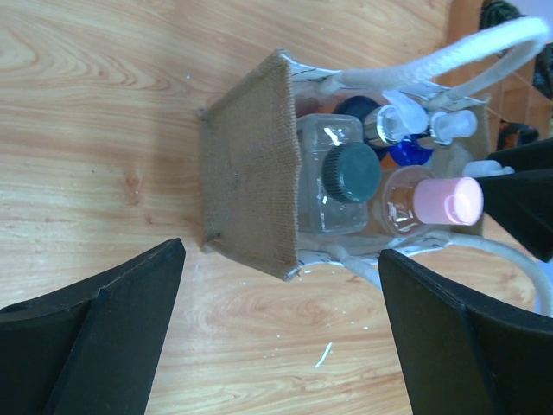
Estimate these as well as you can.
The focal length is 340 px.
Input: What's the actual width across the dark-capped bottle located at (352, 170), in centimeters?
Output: roughly 4.7 centimeters
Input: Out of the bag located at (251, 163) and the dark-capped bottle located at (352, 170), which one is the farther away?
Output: the bag
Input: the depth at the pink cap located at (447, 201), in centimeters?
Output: roughly 20.6 centimeters
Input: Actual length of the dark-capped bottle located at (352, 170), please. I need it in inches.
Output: roughly 2.9 inches
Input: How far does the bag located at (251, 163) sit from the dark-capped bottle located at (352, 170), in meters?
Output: roughly 0.089 meters
